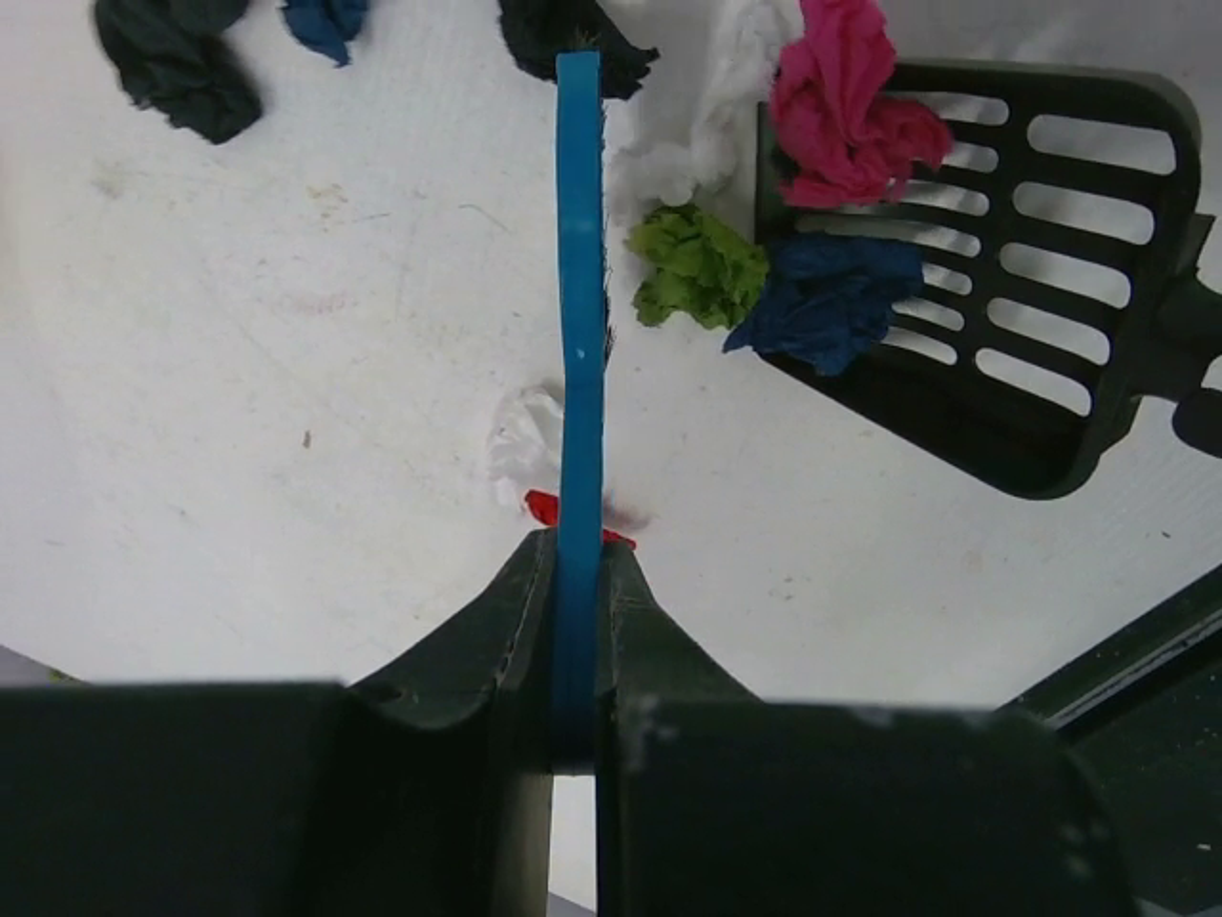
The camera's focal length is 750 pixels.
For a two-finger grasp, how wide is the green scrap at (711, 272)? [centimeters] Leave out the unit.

3.5

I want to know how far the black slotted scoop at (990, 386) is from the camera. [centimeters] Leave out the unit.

21.5

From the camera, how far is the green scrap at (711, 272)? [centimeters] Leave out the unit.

22.9

